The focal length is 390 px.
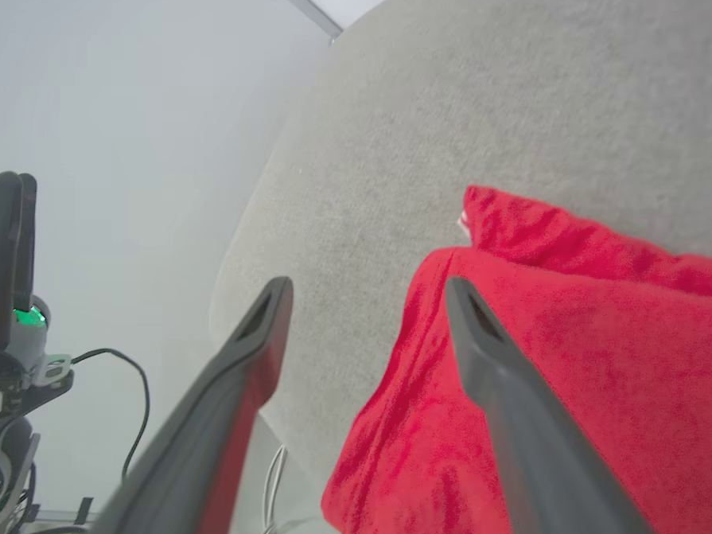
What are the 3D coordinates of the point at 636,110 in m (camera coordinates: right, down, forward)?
(0.120, -0.067, 0.160)

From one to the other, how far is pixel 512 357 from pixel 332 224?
25.8 centimetres

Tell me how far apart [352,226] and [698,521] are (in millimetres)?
245

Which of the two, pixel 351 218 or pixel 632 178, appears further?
pixel 351 218

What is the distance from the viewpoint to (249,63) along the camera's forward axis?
0.816 metres

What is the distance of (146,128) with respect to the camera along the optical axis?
2.339ft

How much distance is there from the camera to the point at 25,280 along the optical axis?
202 mm

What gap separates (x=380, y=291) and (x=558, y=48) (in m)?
0.171

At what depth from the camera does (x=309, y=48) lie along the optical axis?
2.906 ft

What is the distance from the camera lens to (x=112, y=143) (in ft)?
2.259

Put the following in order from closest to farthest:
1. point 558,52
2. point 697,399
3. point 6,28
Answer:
point 697,399
point 558,52
point 6,28

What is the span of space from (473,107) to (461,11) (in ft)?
0.379

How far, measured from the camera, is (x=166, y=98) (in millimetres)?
725

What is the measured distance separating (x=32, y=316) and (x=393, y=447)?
8.10 inches

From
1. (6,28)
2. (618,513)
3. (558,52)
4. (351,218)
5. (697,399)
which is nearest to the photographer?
(618,513)

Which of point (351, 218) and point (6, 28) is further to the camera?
point (6, 28)

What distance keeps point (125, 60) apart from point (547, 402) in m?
0.855

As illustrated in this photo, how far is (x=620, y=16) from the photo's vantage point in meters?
0.183

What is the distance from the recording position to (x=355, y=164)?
0.332 metres

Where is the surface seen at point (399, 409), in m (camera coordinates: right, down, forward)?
(0.020, 0.065, 0.176)

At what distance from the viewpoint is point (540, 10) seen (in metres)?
0.227

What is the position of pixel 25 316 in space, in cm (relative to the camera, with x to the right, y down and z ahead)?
(-17.9, 2.7, 20.8)

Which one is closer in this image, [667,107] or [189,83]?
[667,107]
